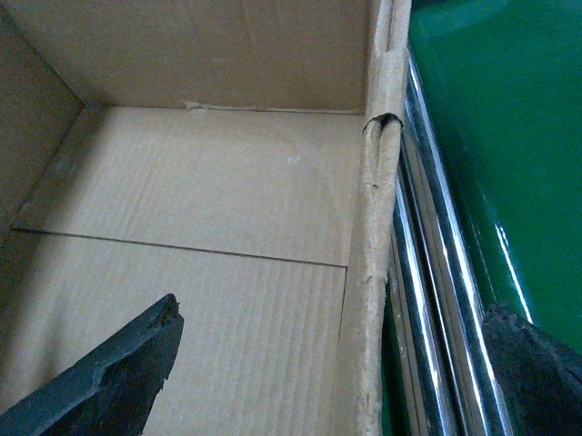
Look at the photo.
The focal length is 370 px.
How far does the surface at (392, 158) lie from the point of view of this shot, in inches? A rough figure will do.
4 in

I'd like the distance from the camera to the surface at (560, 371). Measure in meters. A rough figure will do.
0.08 m

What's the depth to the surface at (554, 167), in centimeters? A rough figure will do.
31 cm

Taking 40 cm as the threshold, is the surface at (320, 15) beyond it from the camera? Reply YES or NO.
NO

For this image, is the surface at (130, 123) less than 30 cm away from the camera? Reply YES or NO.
NO

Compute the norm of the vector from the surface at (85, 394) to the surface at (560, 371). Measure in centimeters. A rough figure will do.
9 cm

